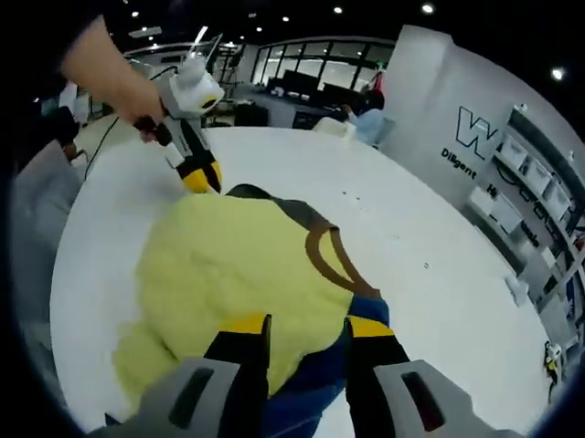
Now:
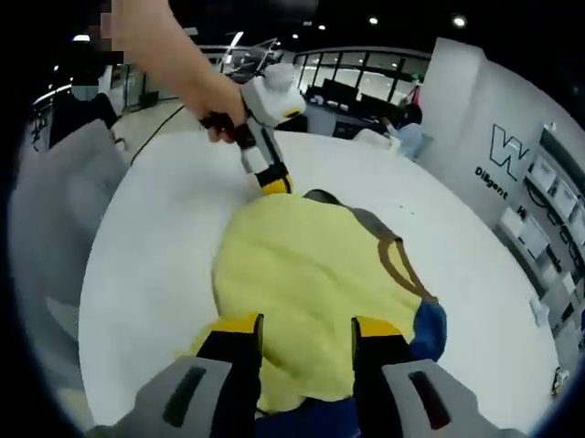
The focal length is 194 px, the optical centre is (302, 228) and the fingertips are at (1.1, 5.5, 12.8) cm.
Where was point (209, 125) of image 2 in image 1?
[141, 128]
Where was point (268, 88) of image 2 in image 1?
[180, 84]
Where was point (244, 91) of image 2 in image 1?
[160, 90]
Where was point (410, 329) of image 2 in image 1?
[339, 329]
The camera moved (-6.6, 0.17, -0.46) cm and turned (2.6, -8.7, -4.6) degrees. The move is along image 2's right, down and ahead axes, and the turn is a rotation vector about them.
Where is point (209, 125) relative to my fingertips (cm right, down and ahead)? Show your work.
In image 1: (141, 128)
Lens distortion: too large to triangulate
Depth ≈ 22.6 cm
Right of the camera ≈ -13.3 cm
Down from the camera ≈ -14.7 cm
From the fingertips = (right, down, depth) − fingertips = (-13.3, -14.7, 22.6) − (1.1, 5.5, 12.8) = (-14.4, -20.2, 9.8) cm
Is that point where the fingertips would close? no
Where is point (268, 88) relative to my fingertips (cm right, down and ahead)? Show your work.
In image 1: (180, 84)
Lens distortion: too large to triangulate
Depth ≈ 18.7 cm
Right of the camera ≈ -4.2 cm
Down from the camera ≈ -16.8 cm
From the fingertips = (right, down, depth) − fingertips = (-4.2, -16.8, 18.7) − (1.1, 5.5, 12.8) = (-5.3, -22.3, 5.9) cm
Is that point where the fingertips would close? no
